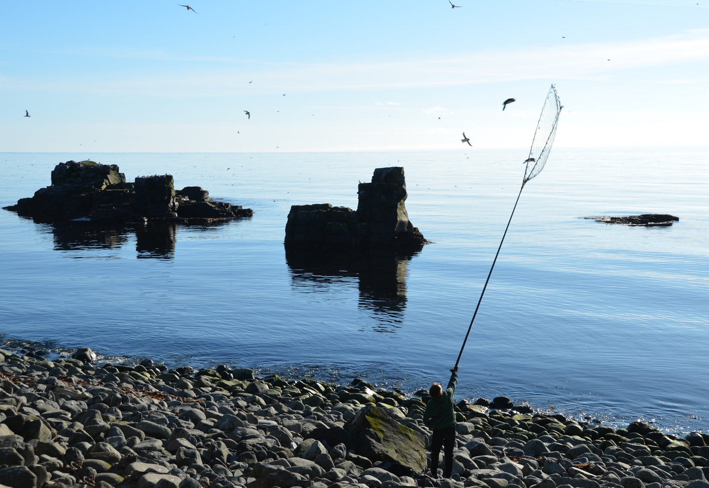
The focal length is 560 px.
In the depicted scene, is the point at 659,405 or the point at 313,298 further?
the point at 313,298

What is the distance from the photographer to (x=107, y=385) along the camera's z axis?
1650 cm

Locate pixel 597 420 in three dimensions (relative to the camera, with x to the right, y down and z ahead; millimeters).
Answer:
(8322, 6048, 19312)

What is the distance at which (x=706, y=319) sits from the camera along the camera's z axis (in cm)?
3294

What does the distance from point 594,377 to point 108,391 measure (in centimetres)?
1872

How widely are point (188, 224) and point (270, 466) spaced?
241 ft

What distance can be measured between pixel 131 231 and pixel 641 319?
6014cm

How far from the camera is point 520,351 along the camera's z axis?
2684 centimetres

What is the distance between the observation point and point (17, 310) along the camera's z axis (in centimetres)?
3272

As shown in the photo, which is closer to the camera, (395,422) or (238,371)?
(395,422)

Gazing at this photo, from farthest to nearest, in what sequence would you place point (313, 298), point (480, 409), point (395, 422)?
point (313, 298) > point (480, 409) > point (395, 422)

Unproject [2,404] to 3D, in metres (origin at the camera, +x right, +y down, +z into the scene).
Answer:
(-6.70, 3.05, 10.74)

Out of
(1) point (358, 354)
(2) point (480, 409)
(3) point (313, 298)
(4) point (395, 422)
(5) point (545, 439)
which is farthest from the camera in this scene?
(3) point (313, 298)

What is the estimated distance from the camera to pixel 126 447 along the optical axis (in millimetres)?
10047

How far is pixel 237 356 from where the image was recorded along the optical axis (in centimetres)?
2534

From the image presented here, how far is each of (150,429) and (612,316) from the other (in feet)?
97.4

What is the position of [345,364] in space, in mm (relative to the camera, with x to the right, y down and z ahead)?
(-397, 5288, 24750)

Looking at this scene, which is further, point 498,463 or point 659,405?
point 659,405

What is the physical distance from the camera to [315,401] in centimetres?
1698

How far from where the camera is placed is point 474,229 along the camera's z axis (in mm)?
78312

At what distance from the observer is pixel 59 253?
2179 inches

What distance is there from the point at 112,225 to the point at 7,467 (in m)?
74.8

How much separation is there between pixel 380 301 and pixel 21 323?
2130cm
